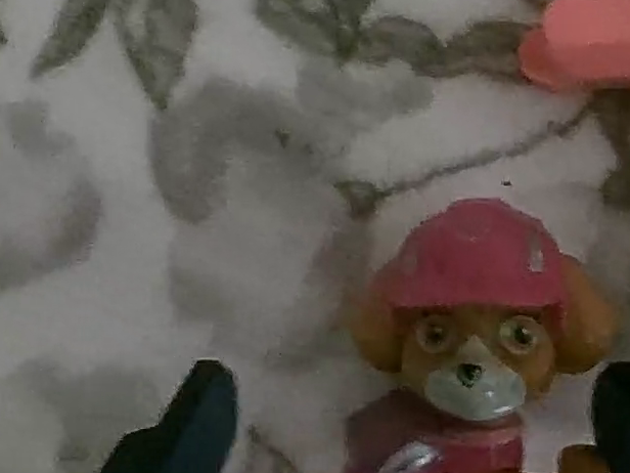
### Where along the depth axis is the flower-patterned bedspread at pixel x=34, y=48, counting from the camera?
Looking through the camera, the flower-patterned bedspread is about 12.9 centimetres away.

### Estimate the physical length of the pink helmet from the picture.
Based on the photo, the length of the pink helmet is estimated at 2.8 centimetres.

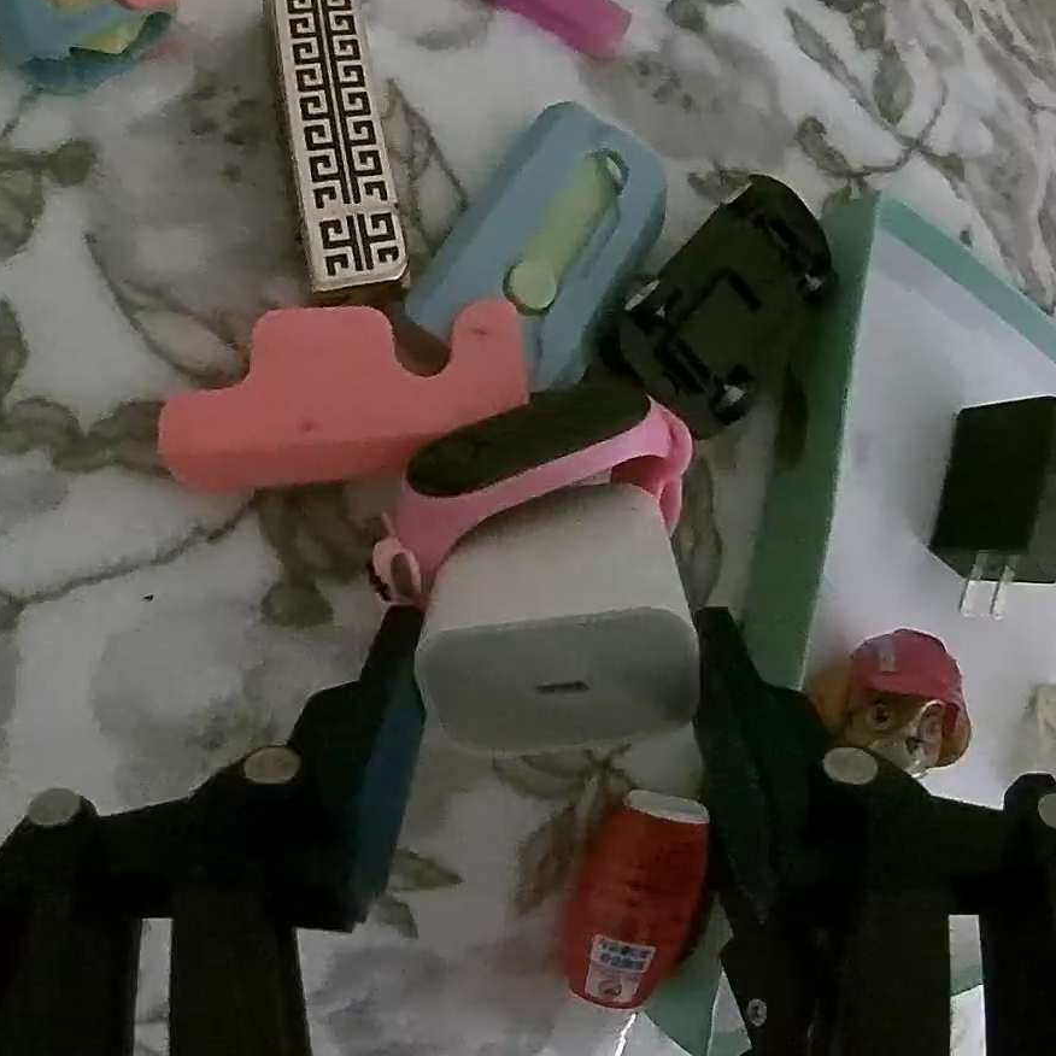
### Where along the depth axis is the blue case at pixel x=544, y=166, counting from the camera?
Looking through the camera, the blue case at pixel x=544, y=166 is about 15.5 centimetres away.

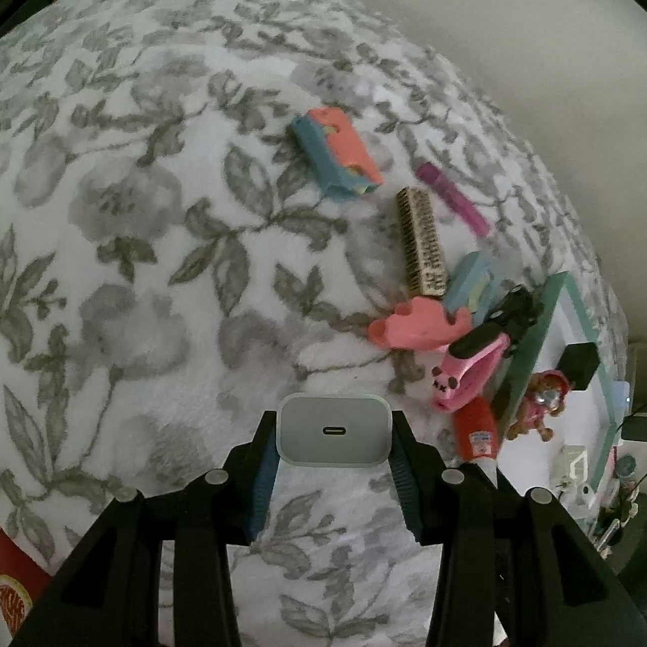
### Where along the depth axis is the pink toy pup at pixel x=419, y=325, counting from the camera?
Looking through the camera, the pink toy pup at pixel x=419, y=325 is about 17.2 centimetres away.

